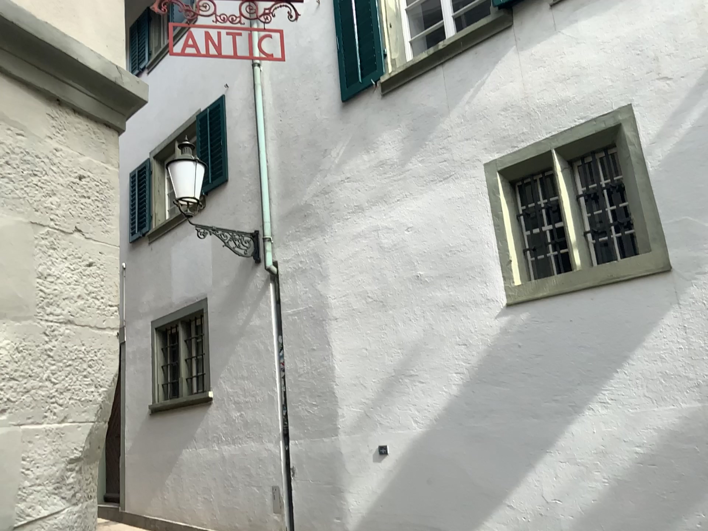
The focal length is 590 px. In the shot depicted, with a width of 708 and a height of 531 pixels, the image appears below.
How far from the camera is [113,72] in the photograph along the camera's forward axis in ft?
6.78

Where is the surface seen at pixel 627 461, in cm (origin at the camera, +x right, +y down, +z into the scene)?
(197, 138, 416)

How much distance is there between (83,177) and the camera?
196 centimetres

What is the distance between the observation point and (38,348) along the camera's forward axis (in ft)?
5.60

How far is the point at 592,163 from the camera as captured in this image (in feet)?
15.3

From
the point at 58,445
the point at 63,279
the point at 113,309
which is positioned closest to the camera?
the point at 58,445

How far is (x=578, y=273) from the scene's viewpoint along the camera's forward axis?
4605 mm

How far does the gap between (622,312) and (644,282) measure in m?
0.27

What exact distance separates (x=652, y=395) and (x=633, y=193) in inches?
57.9

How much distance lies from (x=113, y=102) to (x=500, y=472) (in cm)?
410

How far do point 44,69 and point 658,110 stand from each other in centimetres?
411

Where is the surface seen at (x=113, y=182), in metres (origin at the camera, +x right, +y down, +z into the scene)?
(-0.83, -0.29, 2.09)

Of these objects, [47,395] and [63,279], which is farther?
[63,279]

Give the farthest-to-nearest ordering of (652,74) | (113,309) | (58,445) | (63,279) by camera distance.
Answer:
(652,74)
(113,309)
(63,279)
(58,445)

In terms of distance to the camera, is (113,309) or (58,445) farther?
(113,309)

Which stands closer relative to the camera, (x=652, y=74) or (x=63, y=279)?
(x=63, y=279)

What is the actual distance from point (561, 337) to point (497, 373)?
0.63m

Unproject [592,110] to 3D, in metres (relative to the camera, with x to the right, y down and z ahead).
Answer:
(1.94, -1.23, 4.70)

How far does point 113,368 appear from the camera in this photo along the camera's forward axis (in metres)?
1.92

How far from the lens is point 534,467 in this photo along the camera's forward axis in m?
4.63

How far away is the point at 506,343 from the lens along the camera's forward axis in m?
4.95

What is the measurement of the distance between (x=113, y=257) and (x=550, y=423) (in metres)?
3.71

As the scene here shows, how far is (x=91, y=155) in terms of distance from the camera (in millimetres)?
2025
